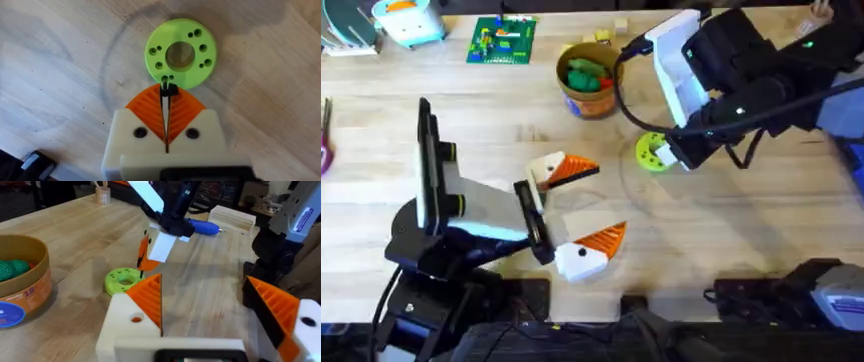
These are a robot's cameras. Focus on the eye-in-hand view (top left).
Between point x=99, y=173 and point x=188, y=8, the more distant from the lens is point x=99, y=173.
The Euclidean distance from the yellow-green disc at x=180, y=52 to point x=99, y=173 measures 25.1cm.
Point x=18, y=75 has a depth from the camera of 26.7cm.
